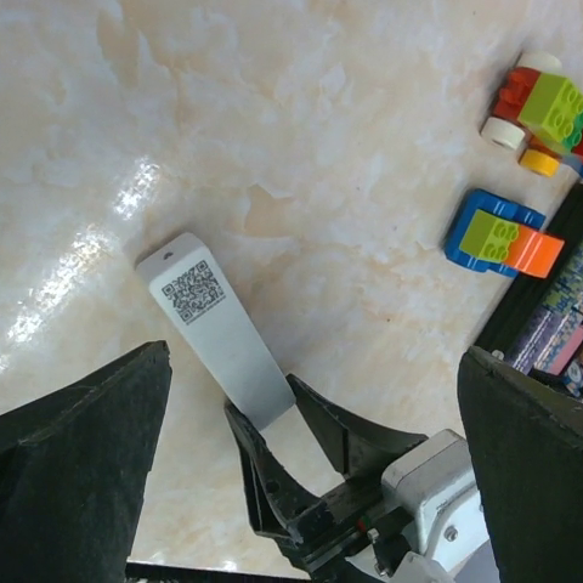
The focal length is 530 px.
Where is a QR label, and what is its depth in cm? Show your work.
Location: (194, 292)
Opposite edges: (173, 306), (215, 279)
Size in pixels = √((215 − 173)² + (306 − 279)²) = 50 px
True size ≈ 2.5 cm
Depth = focal length × true size / size in pixels = 530 × 2.5 / 50 = 26.5 cm
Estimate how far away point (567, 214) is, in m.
0.474
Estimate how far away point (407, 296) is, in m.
0.410
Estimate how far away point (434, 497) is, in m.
0.198
